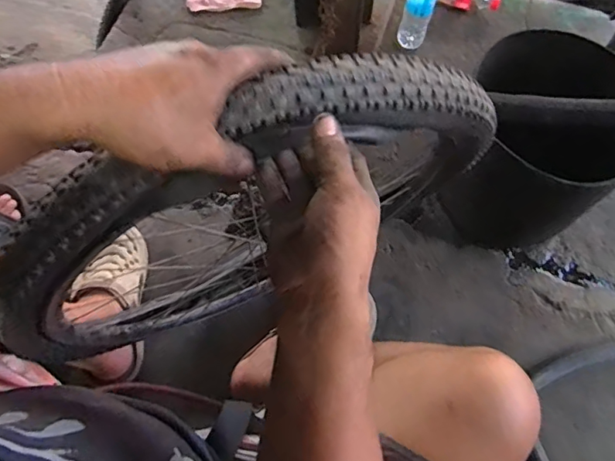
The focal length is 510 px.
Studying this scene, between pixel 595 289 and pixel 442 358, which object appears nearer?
pixel 442 358

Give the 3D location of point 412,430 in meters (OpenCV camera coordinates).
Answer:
(0.098, 0.185, 0.467)

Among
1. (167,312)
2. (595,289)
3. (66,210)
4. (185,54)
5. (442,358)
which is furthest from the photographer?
(595,289)

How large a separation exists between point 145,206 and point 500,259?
2.510 ft

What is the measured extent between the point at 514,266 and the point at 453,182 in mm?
204

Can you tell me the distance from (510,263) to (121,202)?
0.80m

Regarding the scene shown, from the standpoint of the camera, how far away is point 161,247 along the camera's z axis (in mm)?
1101

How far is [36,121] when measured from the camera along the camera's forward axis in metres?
0.31

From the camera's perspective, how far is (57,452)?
1.167 ft

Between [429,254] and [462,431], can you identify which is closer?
[462,431]

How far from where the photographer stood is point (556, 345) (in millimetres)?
903

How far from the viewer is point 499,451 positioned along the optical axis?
17.69 inches

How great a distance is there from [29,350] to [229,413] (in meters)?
0.24

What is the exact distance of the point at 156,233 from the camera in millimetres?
1089

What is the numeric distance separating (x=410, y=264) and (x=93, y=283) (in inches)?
22.87

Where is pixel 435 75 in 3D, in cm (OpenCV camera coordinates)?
(11.9, -14.3, 46.4)

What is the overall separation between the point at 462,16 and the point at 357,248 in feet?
3.53

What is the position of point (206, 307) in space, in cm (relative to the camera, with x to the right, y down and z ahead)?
(-17.4, 13.3, 89.5)

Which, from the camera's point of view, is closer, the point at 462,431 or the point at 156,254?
the point at 462,431

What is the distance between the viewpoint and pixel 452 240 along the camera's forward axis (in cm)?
100.3

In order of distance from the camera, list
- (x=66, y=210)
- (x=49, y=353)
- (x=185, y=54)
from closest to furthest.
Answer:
(x=185, y=54)
(x=66, y=210)
(x=49, y=353)

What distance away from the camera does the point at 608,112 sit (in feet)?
2.54

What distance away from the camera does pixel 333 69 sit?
1.333ft
